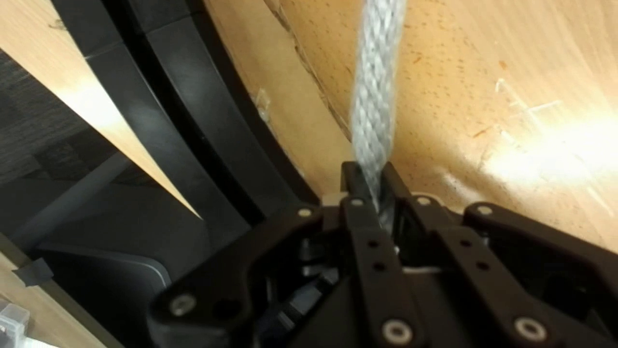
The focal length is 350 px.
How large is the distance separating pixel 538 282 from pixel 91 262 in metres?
1.11

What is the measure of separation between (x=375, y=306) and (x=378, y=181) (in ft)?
0.32

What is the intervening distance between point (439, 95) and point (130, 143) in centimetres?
23.7

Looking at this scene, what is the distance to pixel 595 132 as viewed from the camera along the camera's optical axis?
231 millimetres

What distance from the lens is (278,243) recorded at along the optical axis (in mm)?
103

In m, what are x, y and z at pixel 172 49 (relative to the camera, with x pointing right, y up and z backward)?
(-0.066, 0.061, -0.171)

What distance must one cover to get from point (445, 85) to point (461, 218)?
0.441 feet

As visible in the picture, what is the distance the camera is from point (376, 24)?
5.89 inches

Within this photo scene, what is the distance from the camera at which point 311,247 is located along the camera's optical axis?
0.389 feet

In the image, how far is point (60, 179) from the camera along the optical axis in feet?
4.54

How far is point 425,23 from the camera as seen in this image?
21.8cm

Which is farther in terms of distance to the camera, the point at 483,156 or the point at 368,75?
the point at 483,156

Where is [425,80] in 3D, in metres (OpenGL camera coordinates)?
(0.076, 0.063, -0.234)

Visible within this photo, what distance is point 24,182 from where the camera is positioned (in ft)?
4.58

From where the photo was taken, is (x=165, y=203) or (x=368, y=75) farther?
(x=165, y=203)

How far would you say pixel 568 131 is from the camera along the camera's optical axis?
0.23 metres

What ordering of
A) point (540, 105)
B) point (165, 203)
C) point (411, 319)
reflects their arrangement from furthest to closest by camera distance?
point (165, 203)
point (540, 105)
point (411, 319)

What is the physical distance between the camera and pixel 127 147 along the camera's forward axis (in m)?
0.28

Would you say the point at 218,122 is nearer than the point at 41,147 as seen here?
Yes

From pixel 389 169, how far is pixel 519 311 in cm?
9.3

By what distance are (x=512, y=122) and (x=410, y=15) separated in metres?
0.10

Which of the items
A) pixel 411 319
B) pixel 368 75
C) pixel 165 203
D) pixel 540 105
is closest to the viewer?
pixel 411 319

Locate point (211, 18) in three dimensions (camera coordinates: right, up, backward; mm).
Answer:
(-48, 77, -174)
